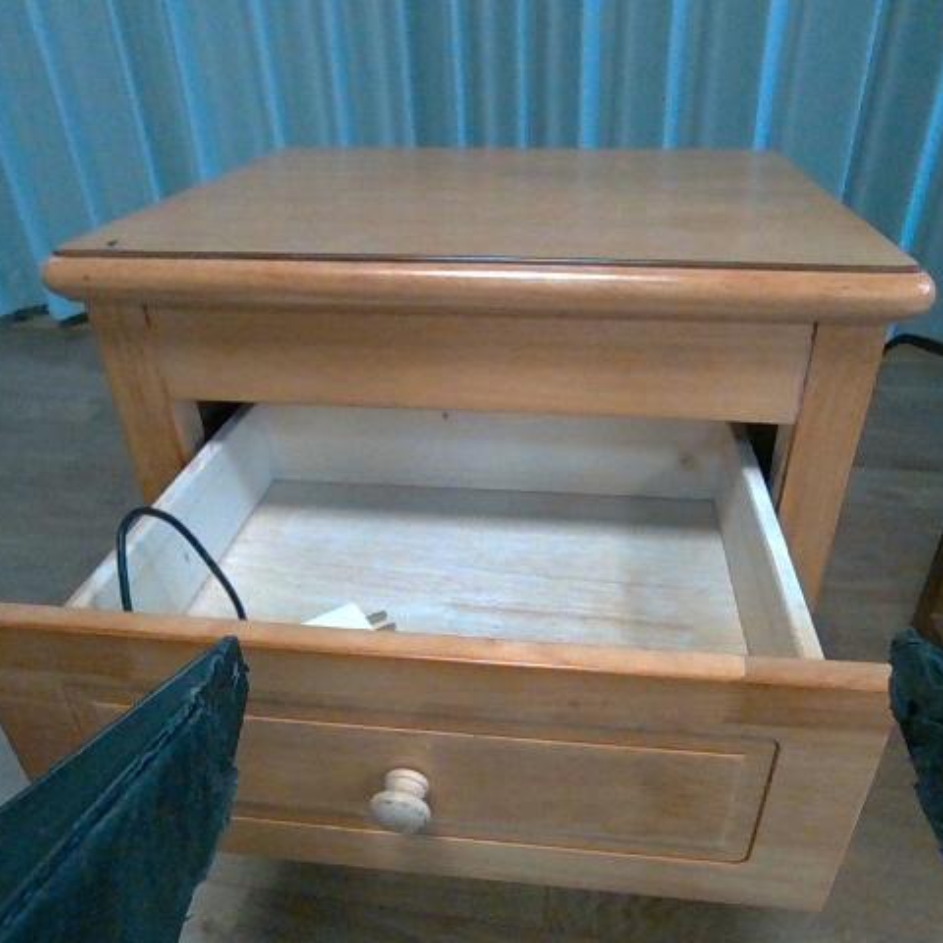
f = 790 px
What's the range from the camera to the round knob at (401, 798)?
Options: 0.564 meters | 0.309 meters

0.309 meters

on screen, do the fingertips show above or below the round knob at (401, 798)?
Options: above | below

above

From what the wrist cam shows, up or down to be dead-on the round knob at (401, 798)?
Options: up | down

down

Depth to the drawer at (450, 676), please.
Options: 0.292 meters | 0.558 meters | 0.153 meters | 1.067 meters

0.292 meters

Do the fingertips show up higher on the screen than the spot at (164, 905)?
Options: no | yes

yes

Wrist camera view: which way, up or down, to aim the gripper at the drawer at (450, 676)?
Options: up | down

down

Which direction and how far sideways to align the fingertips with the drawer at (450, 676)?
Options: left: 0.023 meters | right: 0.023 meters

left: 0.023 meters

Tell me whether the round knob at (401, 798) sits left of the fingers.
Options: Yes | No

Yes

